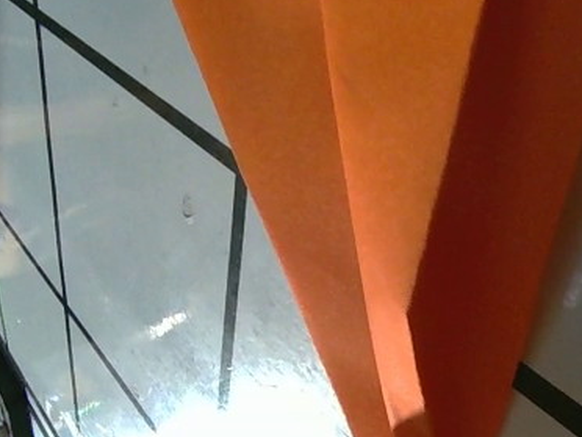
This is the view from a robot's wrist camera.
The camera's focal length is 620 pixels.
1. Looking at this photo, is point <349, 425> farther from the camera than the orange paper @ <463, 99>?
yes
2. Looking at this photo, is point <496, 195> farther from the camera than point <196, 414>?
no
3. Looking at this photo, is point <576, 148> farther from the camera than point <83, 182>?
no
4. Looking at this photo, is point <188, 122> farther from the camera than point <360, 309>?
yes
